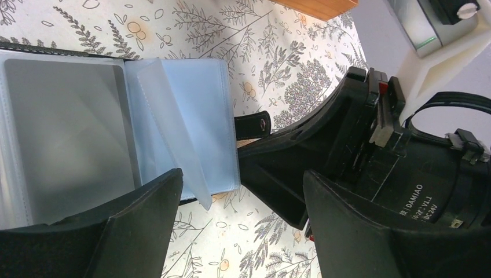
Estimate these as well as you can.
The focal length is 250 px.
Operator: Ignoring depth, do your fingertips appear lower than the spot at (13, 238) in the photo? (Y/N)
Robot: N.
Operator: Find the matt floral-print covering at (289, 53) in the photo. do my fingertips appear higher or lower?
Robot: Lower.
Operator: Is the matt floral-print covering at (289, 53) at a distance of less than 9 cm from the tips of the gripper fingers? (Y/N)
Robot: N.
